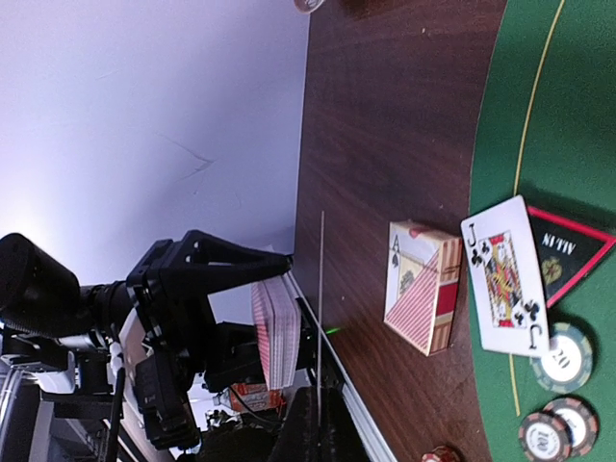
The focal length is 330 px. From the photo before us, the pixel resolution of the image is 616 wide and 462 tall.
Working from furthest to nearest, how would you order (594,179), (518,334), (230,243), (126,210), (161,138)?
(126,210), (161,138), (230,243), (518,334), (594,179)

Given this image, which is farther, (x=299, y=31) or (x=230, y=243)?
(x=299, y=31)

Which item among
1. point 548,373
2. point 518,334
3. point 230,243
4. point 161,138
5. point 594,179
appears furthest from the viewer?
point 161,138

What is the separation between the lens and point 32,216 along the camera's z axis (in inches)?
18.34

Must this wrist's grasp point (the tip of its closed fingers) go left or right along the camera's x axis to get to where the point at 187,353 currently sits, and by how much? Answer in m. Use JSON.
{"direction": "left", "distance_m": 0.086}

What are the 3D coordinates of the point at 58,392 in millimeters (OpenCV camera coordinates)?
(-365, 234, 328)

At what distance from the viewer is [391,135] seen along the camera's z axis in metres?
0.279

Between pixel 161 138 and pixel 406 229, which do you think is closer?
pixel 406 229

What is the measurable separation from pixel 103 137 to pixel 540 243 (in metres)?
0.584

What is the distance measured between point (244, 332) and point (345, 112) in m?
0.259

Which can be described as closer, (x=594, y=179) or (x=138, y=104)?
(x=594, y=179)

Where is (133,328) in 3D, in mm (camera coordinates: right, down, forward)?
(-111, 62, 176)

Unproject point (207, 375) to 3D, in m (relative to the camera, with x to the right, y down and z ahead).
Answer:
(-0.076, 0.106, 0.210)

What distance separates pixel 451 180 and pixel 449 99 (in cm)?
5.8

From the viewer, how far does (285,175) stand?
1.890ft

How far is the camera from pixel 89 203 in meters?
0.497

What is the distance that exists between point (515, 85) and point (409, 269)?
15.1 centimetres

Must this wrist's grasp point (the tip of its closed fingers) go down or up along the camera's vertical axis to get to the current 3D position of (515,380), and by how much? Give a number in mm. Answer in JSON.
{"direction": "down", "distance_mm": 41}

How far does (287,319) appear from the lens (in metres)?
0.174

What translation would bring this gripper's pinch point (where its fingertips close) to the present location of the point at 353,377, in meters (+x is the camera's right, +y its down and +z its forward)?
(0.053, 0.143, 0.309)

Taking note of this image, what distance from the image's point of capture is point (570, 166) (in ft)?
0.411

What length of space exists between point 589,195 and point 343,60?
1.007 feet

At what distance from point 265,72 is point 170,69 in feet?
0.497

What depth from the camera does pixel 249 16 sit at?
424mm

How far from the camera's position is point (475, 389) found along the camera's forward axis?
0.198 metres

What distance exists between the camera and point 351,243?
1.234 ft

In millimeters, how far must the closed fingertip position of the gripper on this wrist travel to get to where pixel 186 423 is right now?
79
